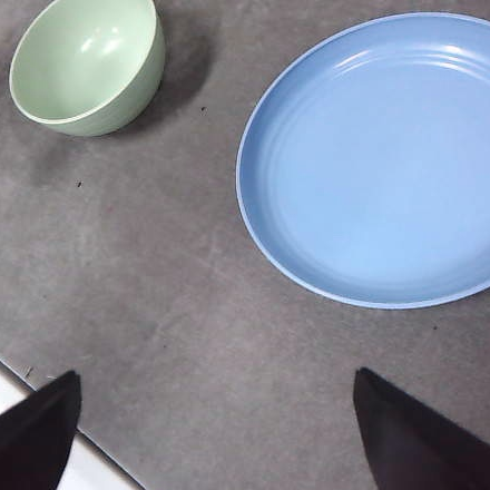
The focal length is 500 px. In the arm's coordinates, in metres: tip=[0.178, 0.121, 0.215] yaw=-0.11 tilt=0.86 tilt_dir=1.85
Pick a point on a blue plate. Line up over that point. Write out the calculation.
Blue plate: pixel (402, 153)
Where the gripper would land: (351, 443)
Error right in the image ≈ 0.053 m
Error up in the image ≈ 0.179 m
Image right, in the arm's axes = (cos(yaw), sin(yaw)) = (cos(-0.11), sin(-0.11)) = (0.994, -0.110)
Image up, in the arm's axes = (-sin(yaw), cos(yaw)) = (0.110, 0.994)
Move = error right × image right + error up × image up = 0.053 × (0.994, -0.110) + 0.179 × (0.110, 0.994) = (0.072, 0.172) m
New position = tip + move = (0.178, 0.121) + (0.072, 0.172) = (0.250, 0.293) m
Distance to move = √(0.072² + 0.172²) = 0.186 m
Lined up before the move (within 0.02 m)? 0.186 ≥ 0.02, so no
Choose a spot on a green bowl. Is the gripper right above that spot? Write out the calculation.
Green bowl: pixel (88, 60)
Where the gripper would land: (351, 443)
Error right in the image ≈ -0.204 m
Error up in the image ≈ 0.340 m
Image right, in the arm's axes = (cos(yaw), sin(yaw)) = (cos(-0.11), sin(-0.11)) = (0.994, -0.110)
Image up, in the arm's axes = (-sin(yaw), cos(yaw)) = (0.110, 0.994)
Move = error right × image right + error up × image up = -0.204 × (0.994, -0.110) + 0.340 × (0.110, 0.994) = (-0.165, 0.360) m
New position = tip + move = (0.178, 0.121) + (-0.165, 0.360) = (0.013, 0.481) m
Distance to move = √((-0.165)² + 0.360²) = 0.396 m
Lined up (within 0.02 m)? 0.396 ≥ 0.02, so no
